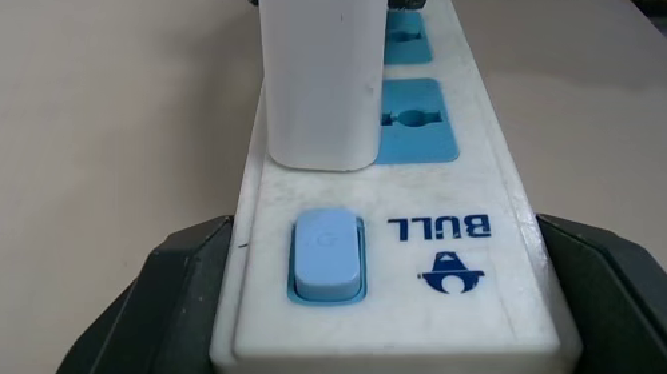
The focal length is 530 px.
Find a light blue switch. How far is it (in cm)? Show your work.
Location: (328, 274)
Opposite edges: (294, 255), (358, 255)
Size in pixels = 358 - 294 = 64 px
Physical size ≈ 1.1 cm
Distance from the camera = focal length * physical size / size in pixels = 530 * 1.1 / 64 = 9.1 cm
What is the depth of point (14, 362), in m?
0.114
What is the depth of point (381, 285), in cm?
8.8
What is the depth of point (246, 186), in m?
0.109
